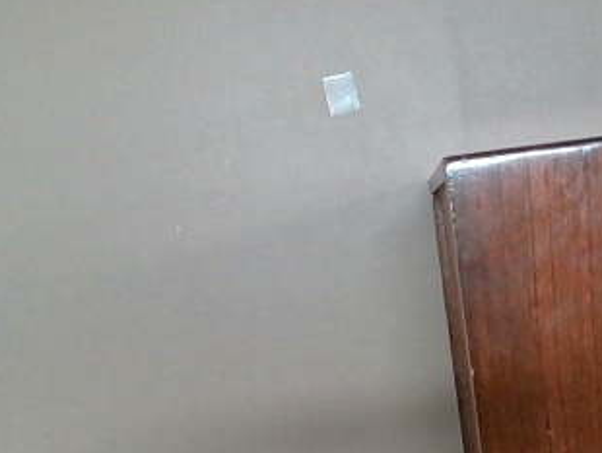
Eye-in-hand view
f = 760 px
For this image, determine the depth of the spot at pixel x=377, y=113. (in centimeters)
59.5 cm
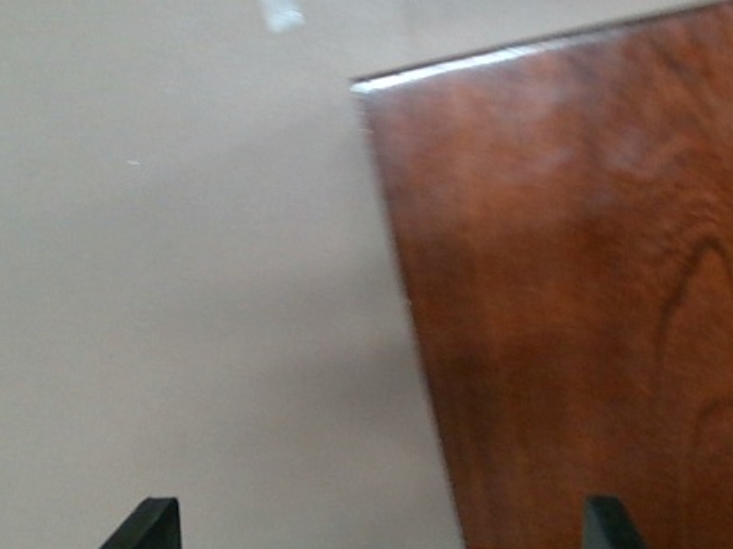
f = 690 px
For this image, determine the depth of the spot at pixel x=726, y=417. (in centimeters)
35.2 cm
